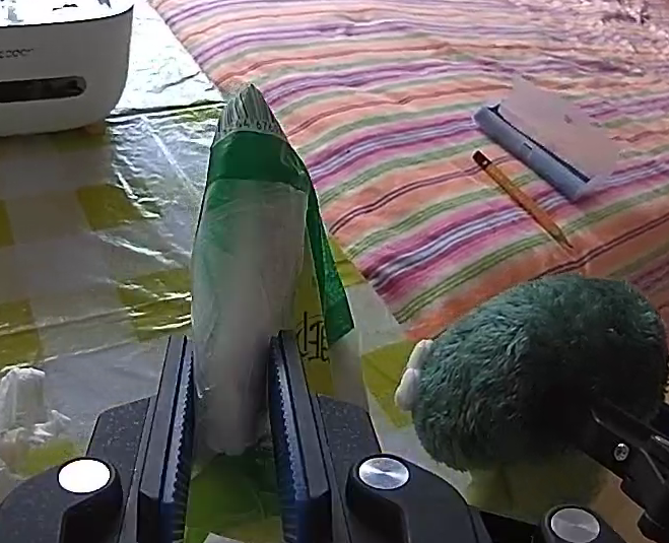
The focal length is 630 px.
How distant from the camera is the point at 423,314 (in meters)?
0.460

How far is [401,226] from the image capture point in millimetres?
515

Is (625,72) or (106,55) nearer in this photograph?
(106,55)

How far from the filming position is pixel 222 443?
0.115m

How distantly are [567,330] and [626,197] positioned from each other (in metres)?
0.478

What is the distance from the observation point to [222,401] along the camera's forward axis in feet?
0.375

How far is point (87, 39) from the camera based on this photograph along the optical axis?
0.436 metres

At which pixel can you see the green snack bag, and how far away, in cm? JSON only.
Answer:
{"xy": [254, 270], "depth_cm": 11.8}

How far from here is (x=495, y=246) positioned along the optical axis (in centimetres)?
49.9

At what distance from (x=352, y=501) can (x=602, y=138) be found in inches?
23.58

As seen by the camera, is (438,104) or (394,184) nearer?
(394,184)

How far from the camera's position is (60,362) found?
330 mm

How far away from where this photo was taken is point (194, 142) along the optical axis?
1.753 ft

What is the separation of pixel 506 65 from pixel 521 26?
269 mm

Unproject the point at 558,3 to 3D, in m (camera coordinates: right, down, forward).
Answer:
(0.554, -0.609, 1.321)

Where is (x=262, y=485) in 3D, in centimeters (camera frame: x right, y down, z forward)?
(-1.3, 4.2, 11.7)

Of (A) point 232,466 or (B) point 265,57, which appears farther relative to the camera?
(B) point 265,57

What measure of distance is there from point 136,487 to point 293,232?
60 millimetres
